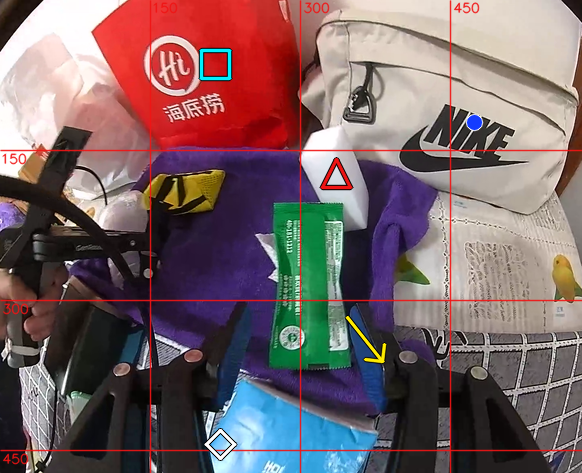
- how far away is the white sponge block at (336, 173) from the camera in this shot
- 17.6 cm.
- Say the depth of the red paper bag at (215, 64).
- 21.1 cm.
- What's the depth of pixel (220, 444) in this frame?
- 10.4 cm.
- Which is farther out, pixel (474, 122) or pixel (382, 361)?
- Pixel (474, 122).
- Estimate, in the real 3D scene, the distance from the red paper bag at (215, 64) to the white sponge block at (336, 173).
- 18.3 cm.
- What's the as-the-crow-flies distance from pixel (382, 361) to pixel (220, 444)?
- 11.4 cm.
